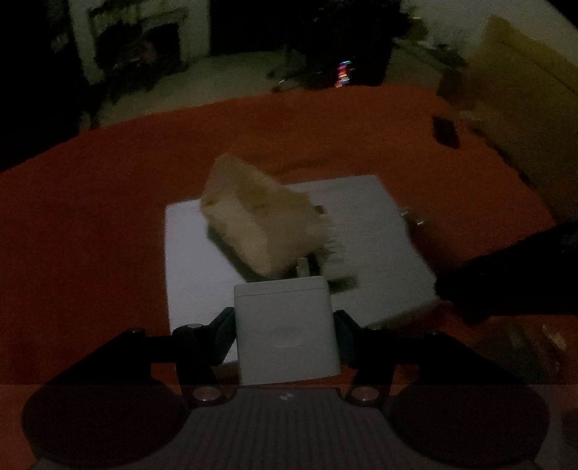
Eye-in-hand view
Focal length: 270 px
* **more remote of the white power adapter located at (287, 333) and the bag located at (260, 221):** The bag
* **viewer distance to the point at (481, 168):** 57.1 centimeters
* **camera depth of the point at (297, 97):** 67.6 centimeters
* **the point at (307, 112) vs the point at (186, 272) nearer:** The point at (186, 272)
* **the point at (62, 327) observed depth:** 28.8 centimeters
